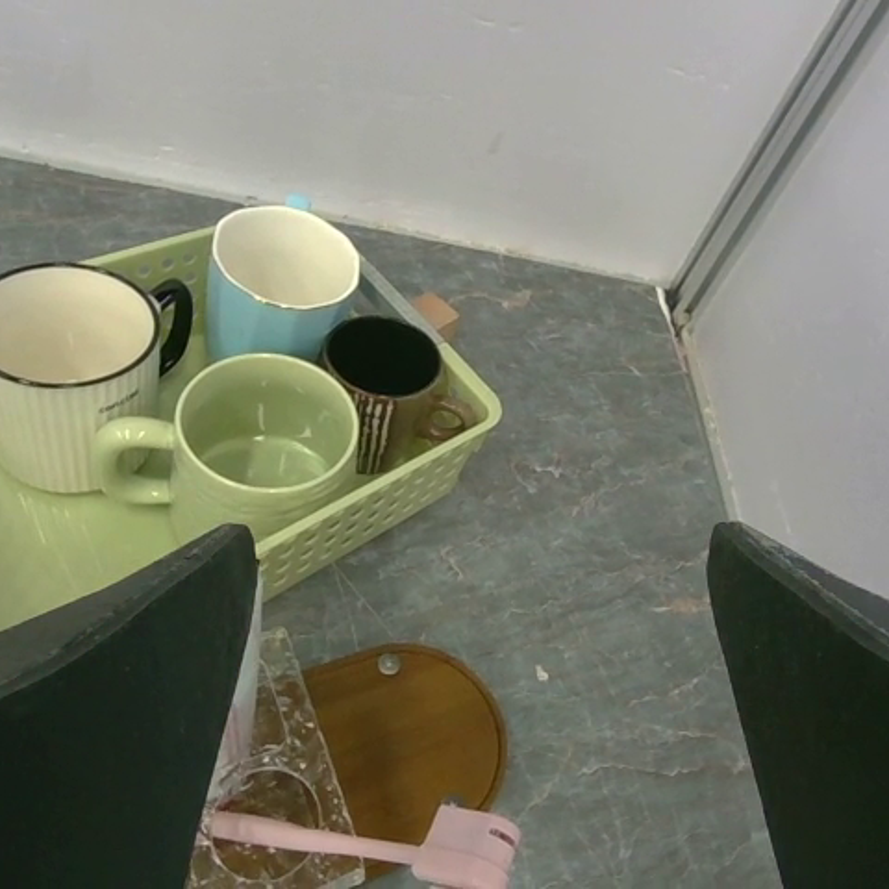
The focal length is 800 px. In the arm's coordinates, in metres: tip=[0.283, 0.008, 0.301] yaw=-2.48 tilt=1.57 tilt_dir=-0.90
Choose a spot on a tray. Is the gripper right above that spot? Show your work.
Tray: at (423, 723)
Spot straight below the gripper: (347, 807)
Offset right in the image ≈ 0.042 m
Offset up in the image ≈ 0.065 m
Image right, in the arm's axes = (cos(yaw), sin(yaw)) = (cos(-2.48), sin(-2.48)) = (-0.789, -0.614)
Image up, in the arm's axes = (-sin(yaw), cos(yaw)) = (0.614, -0.789)
Move = offset right * image right + offset up * image up = 0.042 * (-0.789, -0.614) + 0.065 * (0.614, -0.789) = (0.007, -0.077) m
Target = tip + move = (0.283, 0.008) + (0.007, -0.077) = (0.290, -0.069) m
Distance to move = sqrt(0.007^2 + (-0.077)^2) = 0.077 m
Lined up (within 0.02 m)? 0.077 >= 0.02, so no
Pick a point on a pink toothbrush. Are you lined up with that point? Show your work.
Pink toothbrush: at (347, 845)
Spot straight below the gripper: (347, 807)
Offset right in the image ≈ 0.000 m
Offset up in the image ≈ -0.016 m
Image right, in the arm's axes = (cos(yaw), sin(yaw)) = (cos(-2.48), sin(-2.48)) = (-0.789, -0.614)
Image up, in the arm's axes = (-sin(yaw), cos(yaw)) = (0.614, -0.789)
Move = offset right * image right + offset up * image up = 0.000 * (-0.789, -0.614) + (-0.016) * (0.614, -0.789) = (-0.010, 0.013) m
Target = tip + move = (0.283, 0.008) + (-0.010, 0.013) = (0.273, 0.021) m
Distance to move = sqrt((-0.010)^2 + 0.013^2) = 0.016 m
Lined up (within 0.02 m)? 0.016 < 0.02, so yes
